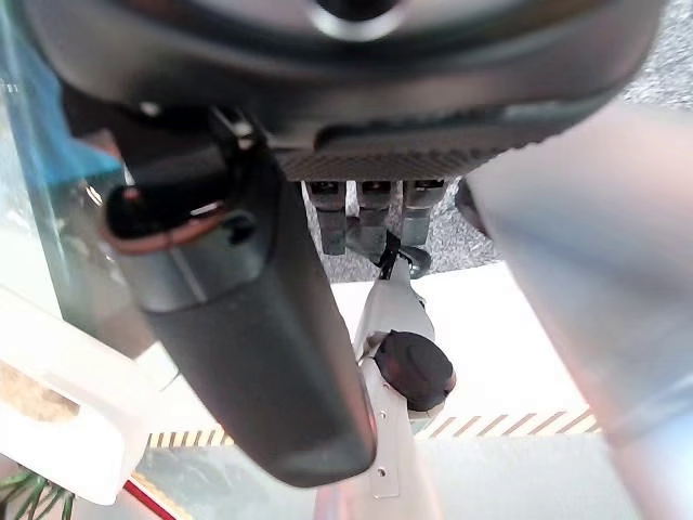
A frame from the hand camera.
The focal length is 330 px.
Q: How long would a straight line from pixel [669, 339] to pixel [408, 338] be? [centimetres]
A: About 24.5 centimetres
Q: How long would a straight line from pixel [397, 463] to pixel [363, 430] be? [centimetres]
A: About 21.6 centimetres
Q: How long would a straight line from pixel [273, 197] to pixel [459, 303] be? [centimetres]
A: About 81.2 centimetres
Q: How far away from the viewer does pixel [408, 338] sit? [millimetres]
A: About 362 millimetres
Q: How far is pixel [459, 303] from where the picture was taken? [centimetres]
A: About 81.2 centimetres
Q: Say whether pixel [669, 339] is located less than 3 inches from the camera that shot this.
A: Nope
